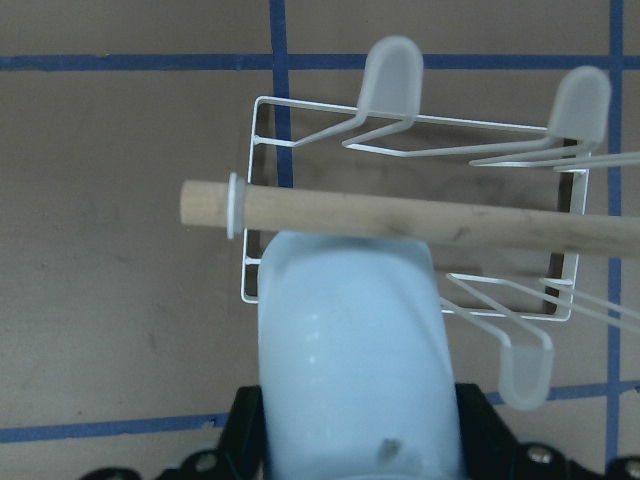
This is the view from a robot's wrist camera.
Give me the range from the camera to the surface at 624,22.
0.322 metres.
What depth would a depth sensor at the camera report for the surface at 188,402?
0.316 metres.
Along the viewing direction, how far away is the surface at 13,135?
0.289 metres.
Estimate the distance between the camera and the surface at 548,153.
0.323 metres.
